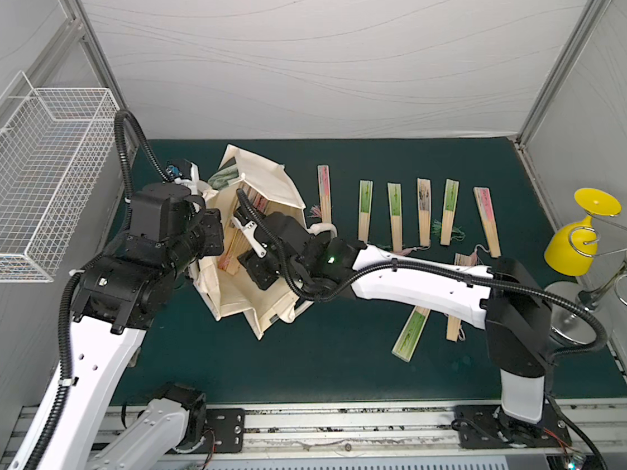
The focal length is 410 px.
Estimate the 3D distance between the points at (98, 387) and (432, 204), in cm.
87.2
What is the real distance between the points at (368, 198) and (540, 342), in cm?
63.4
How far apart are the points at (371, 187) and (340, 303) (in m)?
0.567
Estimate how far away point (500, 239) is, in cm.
101.9
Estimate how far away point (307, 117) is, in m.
1.141
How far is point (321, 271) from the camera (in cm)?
58.9
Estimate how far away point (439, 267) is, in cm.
52.2
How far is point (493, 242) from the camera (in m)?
1.015
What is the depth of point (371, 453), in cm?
73.7
